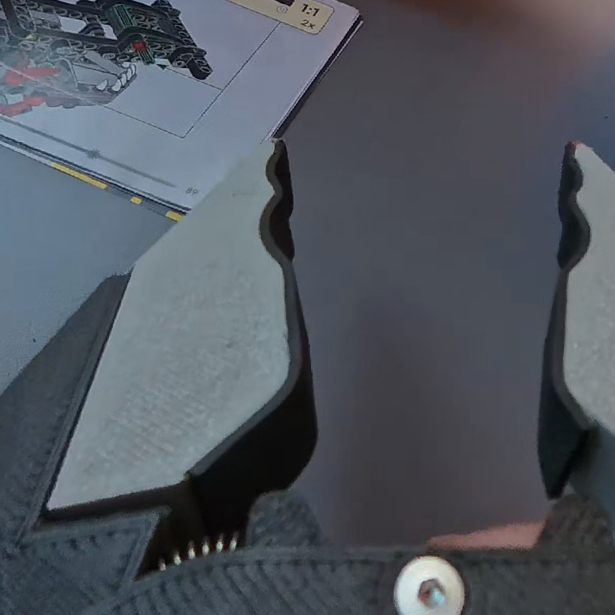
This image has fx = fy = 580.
Question: How far into the scene is the spot at (197, 175), counting from the camera, in inches?
Answer: 8.1 inches

Question: How far into the scene is the spot at (113, 330), counting from the camera, in inches?
Answer: 3.5 inches

Question: From this vantage point, how far off is the spot at (277, 426), in inches?
Answer: 3.0 inches

